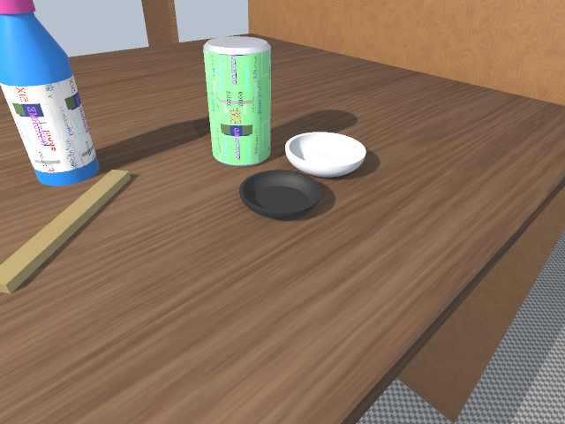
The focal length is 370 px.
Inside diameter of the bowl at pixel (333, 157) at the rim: 0.078 meters
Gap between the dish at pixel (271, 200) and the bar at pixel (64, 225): 0.121 meters
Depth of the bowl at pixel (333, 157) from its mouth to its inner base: 0.017 meters
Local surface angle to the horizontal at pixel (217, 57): 90°
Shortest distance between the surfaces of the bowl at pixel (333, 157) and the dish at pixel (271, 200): 0.010 meters
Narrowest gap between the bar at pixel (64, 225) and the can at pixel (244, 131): 0.091 meters
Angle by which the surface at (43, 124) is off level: 90°
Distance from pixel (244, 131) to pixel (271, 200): 0.084 meters
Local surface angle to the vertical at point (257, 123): 0°
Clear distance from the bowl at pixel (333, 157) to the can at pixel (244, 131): 0.019 meters
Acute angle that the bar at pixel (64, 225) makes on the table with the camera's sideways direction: 80°
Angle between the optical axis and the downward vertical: 55°
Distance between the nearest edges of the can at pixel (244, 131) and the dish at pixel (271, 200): 0.039 meters
